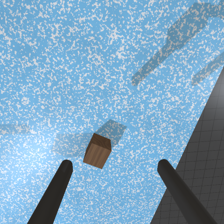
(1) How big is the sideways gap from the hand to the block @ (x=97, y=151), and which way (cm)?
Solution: Left 2.5 centimeters.
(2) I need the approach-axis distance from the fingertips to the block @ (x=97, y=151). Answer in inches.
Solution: Approximately 2.9 inches.
